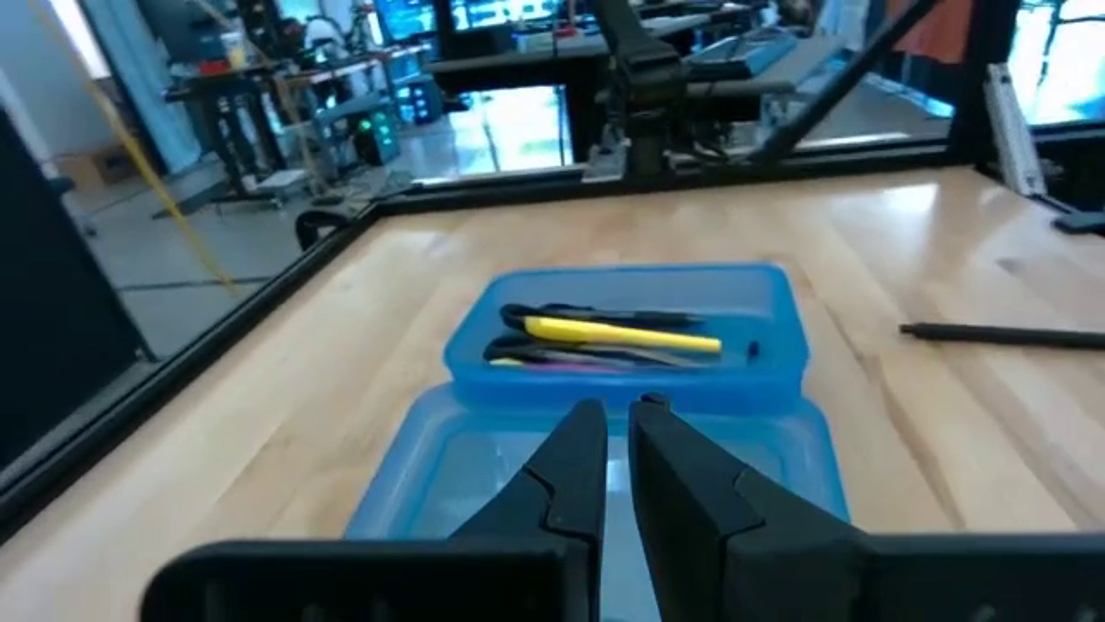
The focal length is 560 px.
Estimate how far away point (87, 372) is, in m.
2.101
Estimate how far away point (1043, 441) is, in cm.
27.6
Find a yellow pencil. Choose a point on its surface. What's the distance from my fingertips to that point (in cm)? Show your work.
Where the fingertips would meet: pixel (609, 415), depth ≈ 11.0 cm
Yellow pencil: pixel (624, 334), depth ≈ 38.2 cm
Forward = object depth - fingertip depth = 38.2 - 11.0 = 27.2 cm
Right of the fingertips ≈ 3.5 cm
Down from the fingertips ≈ -0.7 cm
Total distance = √(forward² + right² + down²) = √(27.2² + 3.5² + (-0.7)²) = 27.4 cm
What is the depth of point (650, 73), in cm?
64.1
